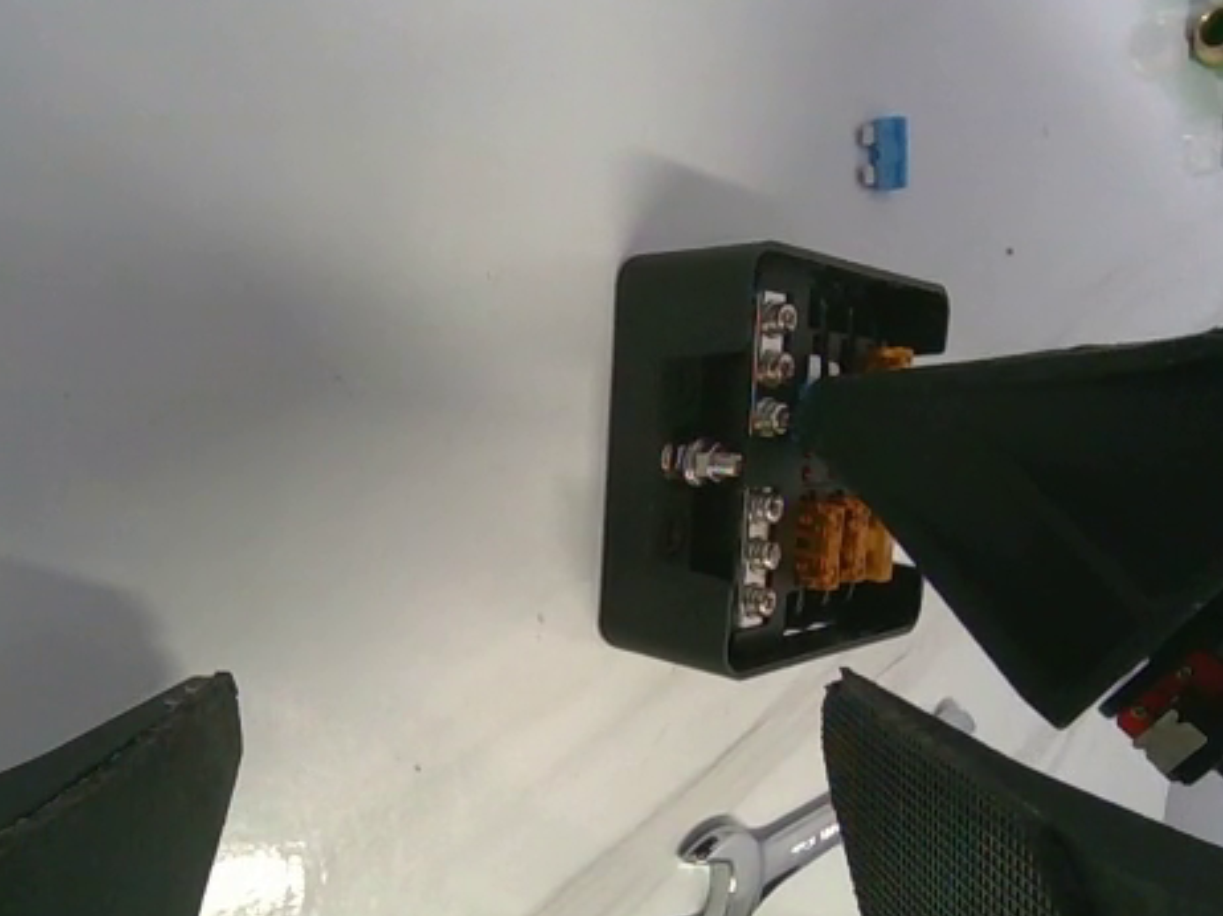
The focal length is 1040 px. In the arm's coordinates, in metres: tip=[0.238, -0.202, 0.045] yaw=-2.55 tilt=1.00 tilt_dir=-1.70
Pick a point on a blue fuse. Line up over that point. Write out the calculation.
Blue fuse: at (880, 136)
Where the gripper would land: (334, 639)
Offset right in the picture ≈ 0.176 m
Offset up in the picture ≈ 0.104 m
Picture right, in the arm's axes = (cos(yaw), sin(yaw)) = (cos(-2.55), sin(-2.55)) = (-0.830, -0.558)
Picture up, in the arm's axes = (-sin(yaw), cos(yaw)) = (0.558, -0.830)
Move = offset right × picture right + offset up × picture up = 0.176 × (-0.830, -0.558) + 0.104 × (0.558, -0.830) = (-0.088, -0.185) m
Target = tip + move = (0.238, -0.202) + (-0.088, -0.185) = (0.150, -0.387) m
Distance to move = √((-0.088)² + (-0.185)²) = 0.205 m
Lined up already (within 0.02 m)? 0.205 ≥ 0.02, so no
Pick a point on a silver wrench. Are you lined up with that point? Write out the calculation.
Silver wrench: at (750, 861)
Where the gripper would land: (334, 639)
Offset right in the picture ≈ 0.124 m
Offset up in the picture ≈ -0.084 m
Picture right, in the arm's axes = (cos(yaw), sin(yaw)) = (cos(-2.55), sin(-2.55)) = (-0.830, -0.558)
Picture up, in the arm's axes = (-sin(yaw), cos(yaw)) = (0.558, -0.830)
Move = offset right × picture right + offset up × picture up = 0.124 × (-0.830, -0.558) + (-0.084) × (0.558, -0.830) = (-0.150, 0.001) m
Target = tip + move = (0.238, -0.202) + (-0.150, 0.001) = (0.088, -0.201) m
Distance to move = √((-0.150)² + 0.001²) = 0.150 m
Lined up (within 0.02 m)? 0.150 ≥ 0.02, so no
